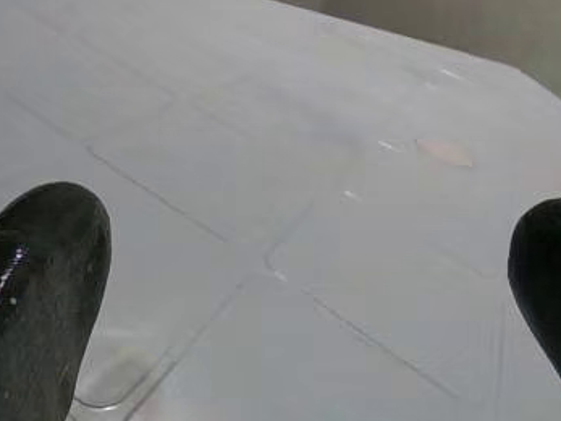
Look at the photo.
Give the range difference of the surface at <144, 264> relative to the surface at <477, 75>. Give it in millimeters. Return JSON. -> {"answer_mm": -518}
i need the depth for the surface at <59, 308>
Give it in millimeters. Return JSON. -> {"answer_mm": 81}
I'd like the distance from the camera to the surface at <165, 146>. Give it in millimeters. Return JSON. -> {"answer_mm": 346}
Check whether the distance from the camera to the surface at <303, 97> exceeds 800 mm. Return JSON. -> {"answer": false}
